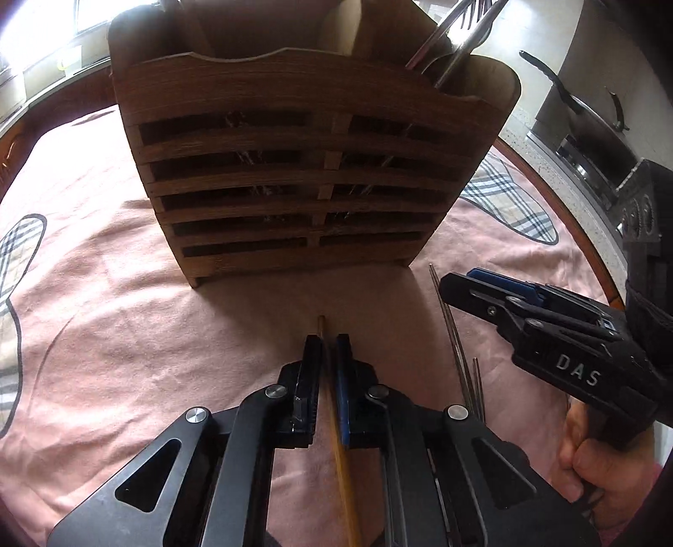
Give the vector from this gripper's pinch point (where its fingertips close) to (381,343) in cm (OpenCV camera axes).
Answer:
(3.1, 0.1, 0.3)

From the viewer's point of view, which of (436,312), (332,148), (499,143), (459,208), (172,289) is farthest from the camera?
(499,143)

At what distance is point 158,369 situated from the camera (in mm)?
102

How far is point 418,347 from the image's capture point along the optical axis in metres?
0.135

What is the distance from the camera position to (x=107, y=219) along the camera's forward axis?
0.453 ft

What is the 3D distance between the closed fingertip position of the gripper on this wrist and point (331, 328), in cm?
0.9

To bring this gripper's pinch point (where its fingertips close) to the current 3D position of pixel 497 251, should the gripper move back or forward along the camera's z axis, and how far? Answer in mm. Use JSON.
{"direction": "forward", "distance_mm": 66}

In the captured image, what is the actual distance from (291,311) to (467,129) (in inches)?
4.75

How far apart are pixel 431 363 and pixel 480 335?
0.047 meters

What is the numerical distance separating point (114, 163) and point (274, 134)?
0.733ft

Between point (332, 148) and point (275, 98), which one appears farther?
point (332, 148)

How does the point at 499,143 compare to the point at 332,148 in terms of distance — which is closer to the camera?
the point at 332,148

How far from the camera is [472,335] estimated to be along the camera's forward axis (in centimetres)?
14.5

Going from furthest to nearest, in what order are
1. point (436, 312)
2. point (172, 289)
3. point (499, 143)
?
point (499, 143), point (436, 312), point (172, 289)

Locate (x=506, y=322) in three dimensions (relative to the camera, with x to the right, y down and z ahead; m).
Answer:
(0.087, 0.022, 0.101)

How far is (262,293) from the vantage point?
13.7 cm

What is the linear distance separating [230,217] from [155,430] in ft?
0.344

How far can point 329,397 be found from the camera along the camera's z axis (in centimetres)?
11.3

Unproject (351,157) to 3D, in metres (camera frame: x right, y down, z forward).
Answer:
(0.010, -0.045, 0.090)

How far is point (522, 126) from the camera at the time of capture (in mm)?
422

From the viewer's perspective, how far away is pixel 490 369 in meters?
0.133

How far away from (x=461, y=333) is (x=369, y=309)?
0.063 m

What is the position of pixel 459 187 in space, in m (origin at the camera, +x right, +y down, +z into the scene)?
(0.068, -0.044, 0.113)

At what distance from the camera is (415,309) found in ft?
0.488

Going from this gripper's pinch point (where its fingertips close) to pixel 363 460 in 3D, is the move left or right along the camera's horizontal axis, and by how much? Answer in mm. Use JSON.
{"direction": "right", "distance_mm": 18}

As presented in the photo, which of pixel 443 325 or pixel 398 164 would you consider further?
pixel 443 325

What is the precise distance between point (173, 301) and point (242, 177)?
81mm
